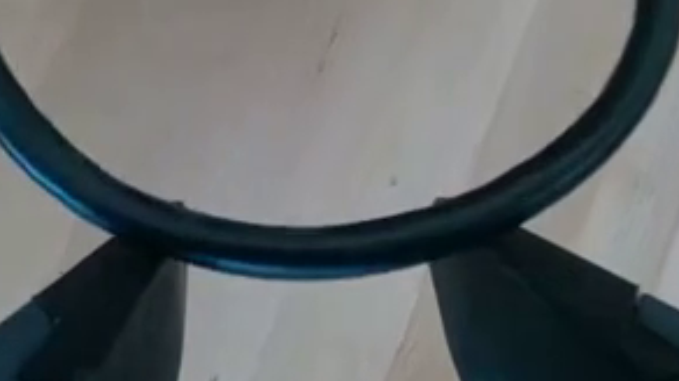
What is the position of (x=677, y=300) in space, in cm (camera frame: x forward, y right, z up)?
(30.7, 12.6, -4.1)

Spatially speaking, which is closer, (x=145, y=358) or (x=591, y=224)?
(x=145, y=358)

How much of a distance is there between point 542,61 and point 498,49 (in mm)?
19

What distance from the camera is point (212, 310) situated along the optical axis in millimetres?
302

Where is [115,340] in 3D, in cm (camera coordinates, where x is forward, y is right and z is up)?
(6.7, -2.0, -1.3)

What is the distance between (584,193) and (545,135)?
0.03m

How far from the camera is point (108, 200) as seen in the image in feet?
0.28

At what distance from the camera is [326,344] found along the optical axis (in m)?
0.30

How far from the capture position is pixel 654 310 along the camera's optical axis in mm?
78

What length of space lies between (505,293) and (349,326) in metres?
0.22

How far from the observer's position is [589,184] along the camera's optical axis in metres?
0.32

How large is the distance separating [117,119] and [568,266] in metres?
0.26

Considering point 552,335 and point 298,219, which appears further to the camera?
point 298,219

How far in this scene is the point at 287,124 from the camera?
1.043ft

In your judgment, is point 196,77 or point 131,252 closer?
point 131,252

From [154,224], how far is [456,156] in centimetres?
24.2

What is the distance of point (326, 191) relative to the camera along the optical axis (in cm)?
31.2

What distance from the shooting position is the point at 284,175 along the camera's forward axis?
1.029 ft

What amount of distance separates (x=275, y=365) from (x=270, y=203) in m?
0.06

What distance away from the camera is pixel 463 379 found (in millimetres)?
100

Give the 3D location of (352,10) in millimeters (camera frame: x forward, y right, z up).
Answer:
(328, 5, 80)
